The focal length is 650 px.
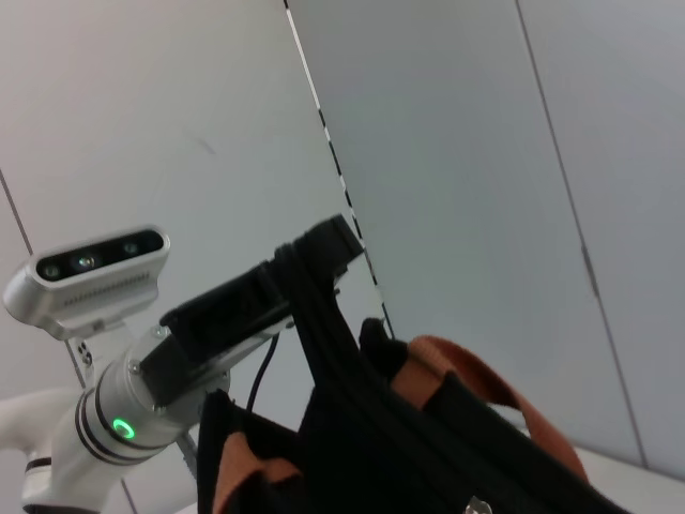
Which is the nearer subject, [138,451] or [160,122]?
[138,451]

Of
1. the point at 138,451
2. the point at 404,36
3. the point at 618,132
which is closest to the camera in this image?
the point at 138,451

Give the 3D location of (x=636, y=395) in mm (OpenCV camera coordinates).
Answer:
(280, 134, 641)

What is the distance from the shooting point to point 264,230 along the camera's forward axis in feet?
3.007

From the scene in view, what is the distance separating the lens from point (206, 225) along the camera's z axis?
2.878ft

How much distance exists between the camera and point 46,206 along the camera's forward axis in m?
0.789

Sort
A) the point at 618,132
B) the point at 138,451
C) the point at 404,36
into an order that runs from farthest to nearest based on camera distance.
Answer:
the point at 404,36, the point at 618,132, the point at 138,451

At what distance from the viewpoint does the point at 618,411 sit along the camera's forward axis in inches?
26.33

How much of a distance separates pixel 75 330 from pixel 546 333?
52.8cm

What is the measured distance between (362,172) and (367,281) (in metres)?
0.176

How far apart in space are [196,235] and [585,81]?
1.723 ft

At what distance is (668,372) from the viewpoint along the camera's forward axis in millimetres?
597

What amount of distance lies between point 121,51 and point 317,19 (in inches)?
10.18

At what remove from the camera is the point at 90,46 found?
804 millimetres

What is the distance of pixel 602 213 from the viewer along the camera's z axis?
60.0 centimetres

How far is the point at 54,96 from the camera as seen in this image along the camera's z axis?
78.7cm

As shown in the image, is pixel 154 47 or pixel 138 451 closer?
pixel 138 451

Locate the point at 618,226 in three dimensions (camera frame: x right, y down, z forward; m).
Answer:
(0.242, -0.029, 0.589)

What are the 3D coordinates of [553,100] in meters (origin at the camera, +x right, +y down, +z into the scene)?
(0.189, -0.147, 0.605)

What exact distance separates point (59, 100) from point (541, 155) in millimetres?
566

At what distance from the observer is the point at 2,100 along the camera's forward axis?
763mm

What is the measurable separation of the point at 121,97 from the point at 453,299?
0.493 meters

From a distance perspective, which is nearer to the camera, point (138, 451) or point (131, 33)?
point (138, 451)
